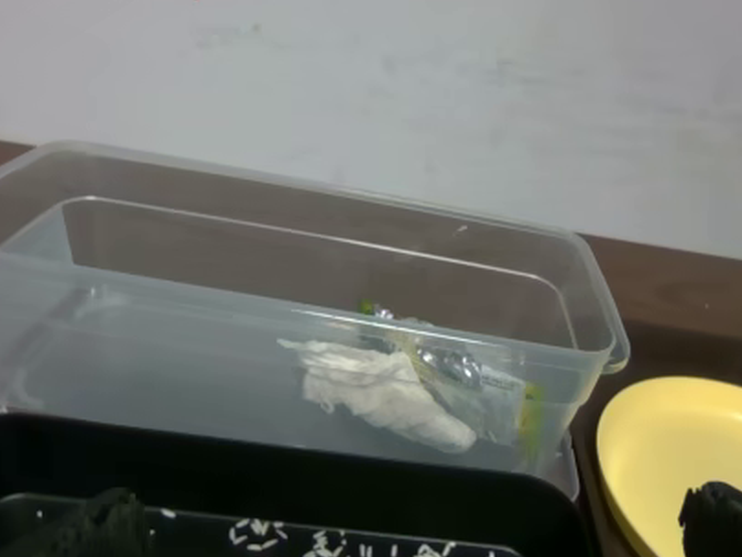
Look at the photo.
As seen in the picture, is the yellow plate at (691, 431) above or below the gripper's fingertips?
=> Above.
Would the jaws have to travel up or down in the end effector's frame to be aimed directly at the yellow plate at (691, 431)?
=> Down.
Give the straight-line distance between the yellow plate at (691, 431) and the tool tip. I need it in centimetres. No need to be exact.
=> About 33 centimetres.
